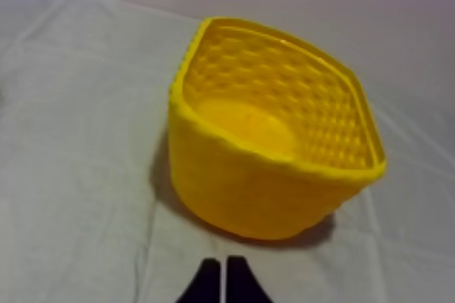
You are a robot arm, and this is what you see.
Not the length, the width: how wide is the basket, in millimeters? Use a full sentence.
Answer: The basket measures 158 mm across.
